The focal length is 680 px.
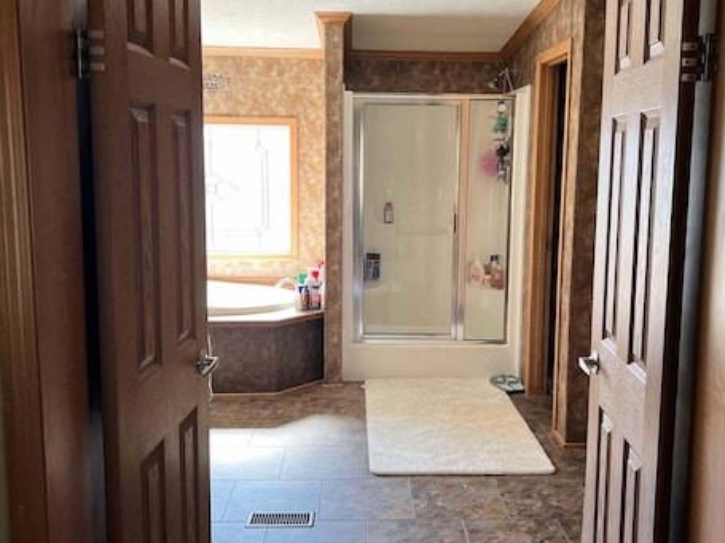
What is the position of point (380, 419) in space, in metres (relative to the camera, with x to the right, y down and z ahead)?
(0.10, 0.86, 3.99)

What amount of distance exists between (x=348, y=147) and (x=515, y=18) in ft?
4.48

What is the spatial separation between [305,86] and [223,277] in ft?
5.98

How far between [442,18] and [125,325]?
3.60m

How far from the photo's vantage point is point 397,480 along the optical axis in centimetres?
326

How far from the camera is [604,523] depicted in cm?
190

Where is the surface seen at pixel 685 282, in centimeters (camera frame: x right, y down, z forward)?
(68, 2, 142)

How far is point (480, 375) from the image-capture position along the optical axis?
4.75 meters

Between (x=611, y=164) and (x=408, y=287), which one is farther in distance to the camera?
(x=408, y=287)

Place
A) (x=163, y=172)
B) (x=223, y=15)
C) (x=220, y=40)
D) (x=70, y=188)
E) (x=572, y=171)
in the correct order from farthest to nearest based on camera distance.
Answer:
(x=220, y=40) > (x=223, y=15) > (x=572, y=171) > (x=163, y=172) > (x=70, y=188)

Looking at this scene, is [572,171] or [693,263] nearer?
[693,263]

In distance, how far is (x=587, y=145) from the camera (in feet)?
11.4

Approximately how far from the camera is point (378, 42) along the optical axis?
510 centimetres

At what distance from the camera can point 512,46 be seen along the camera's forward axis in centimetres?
497

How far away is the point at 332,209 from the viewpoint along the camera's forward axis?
177 inches

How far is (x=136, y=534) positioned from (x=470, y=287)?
143 inches

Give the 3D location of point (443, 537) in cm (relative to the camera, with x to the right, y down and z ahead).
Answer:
(33, 107, 276)

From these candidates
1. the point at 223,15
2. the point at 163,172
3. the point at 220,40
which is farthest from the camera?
the point at 220,40

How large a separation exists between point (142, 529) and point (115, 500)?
7.6 inches

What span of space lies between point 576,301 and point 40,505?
9.65 ft

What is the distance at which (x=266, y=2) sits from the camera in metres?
4.06

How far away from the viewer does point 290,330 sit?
4.52 meters
